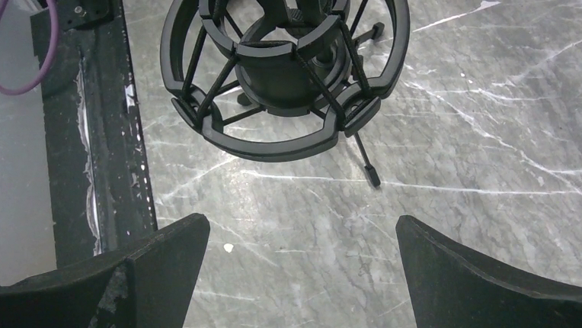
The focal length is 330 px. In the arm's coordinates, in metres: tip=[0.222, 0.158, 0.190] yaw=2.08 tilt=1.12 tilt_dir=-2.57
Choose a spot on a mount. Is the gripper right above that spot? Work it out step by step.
Mount: at (280, 76)
Spot straight below the gripper: (332, 245)
Gap right in the image ≈ 0.000 m
Gap up in the image ≈ 0.046 m
Image right, in the arm's axes = (cos(yaw), sin(yaw)) = (cos(2.08), sin(2.08)) = (-0.487, 0.873)
Image up, in the arm's axes = (-sin(yaw), cos(yaw)) = (-0.873, -0.487)
Move = gap right × image right + gap up × image up = 0.000 × (-0.487, 0.873) + 0.046 × (-0.873, -0.487) = (-0.040, -0.022) m
New position = tip + move = (0.222, 0.158) + (-0.040, -0.022) = (0.182, 0.136) m
Length of the move = √((-0.040)² + (-0.022)²) = 0.046 m
Lined up (within 0.02 m)? 0.046 ≥ 0.02, so no
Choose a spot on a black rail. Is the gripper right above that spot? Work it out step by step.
Black rail: at (97, 152)
Spot straight below the gripper: (332, 245)
Gap right in the image ≈ -0.273 m
Gap up in the image ≈ 0.106 m
Image right, in the arm's axes = (cos(yaw), sin(yaw)) = (cos(2.08), sin(2.08)) = (-0.487, 0.873)
Image up, in the arm's axes = (-sin(yaw), cos(yaw)) = (-0.873, -0.487)
Move = gap right × image right + gap up × image up = -0.273 × (-0.487, 0.873) + 0.106 × (-0.873, -0.487) = (0.040, -0.290) m
New position = tip + move = (0.222, 0.158) + (0.040, -0.290) = (0.262, -0.132) m
Length of the move = √(0.040² + (-0.290)²) = 0.293 m
Lined up (within 0.02 m)? 0.293 ≥ 0.02, so no
